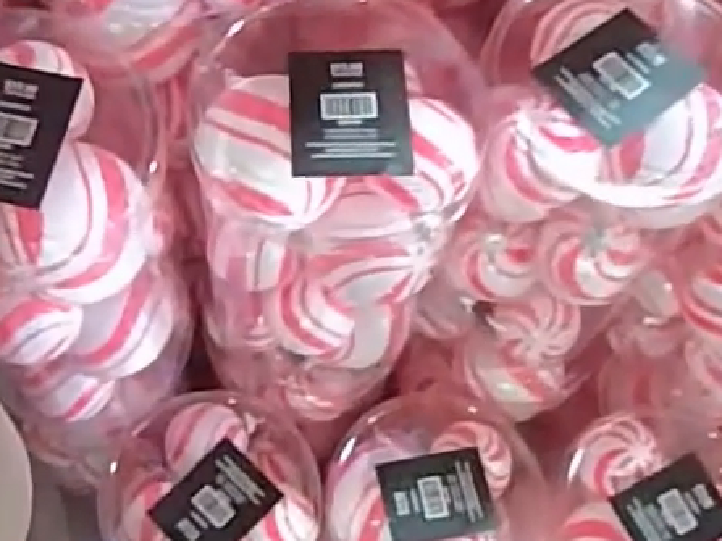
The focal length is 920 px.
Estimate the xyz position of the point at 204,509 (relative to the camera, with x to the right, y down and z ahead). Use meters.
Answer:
(-0.089, 0.136, 0.517)

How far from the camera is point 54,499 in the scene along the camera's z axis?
0.718 m

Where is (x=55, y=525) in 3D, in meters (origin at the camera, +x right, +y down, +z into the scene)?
(-0.241, 0.201, 0.712)

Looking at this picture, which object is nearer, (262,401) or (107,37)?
(107,37)

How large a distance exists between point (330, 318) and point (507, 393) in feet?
0.536

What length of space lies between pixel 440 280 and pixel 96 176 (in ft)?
0.815

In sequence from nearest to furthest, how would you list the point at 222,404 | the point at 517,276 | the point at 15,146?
the point at 15,146, the point at 517,276, the point at 222,404

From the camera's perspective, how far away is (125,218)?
1.175 feet

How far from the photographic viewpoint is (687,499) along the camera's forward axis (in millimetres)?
548

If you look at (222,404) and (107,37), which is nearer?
(107,37)

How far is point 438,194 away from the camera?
39.2 cm

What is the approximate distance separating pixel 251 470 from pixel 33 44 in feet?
0.879

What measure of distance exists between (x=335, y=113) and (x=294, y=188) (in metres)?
0.035

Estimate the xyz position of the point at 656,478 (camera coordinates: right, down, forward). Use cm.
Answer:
(17.2, 12.2, 55.1)

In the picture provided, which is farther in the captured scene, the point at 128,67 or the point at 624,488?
the point at 624,488

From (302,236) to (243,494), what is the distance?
0.165 metres

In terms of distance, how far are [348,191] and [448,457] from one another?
0.196 metres

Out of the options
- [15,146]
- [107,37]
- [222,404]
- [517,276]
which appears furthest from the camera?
[222,404]

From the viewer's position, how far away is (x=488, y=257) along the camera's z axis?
1.602 ft

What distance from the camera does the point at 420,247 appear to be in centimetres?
42.7

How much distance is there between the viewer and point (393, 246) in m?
0.422

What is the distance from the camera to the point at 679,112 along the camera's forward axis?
1.353ft

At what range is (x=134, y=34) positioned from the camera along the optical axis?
0.413 metres
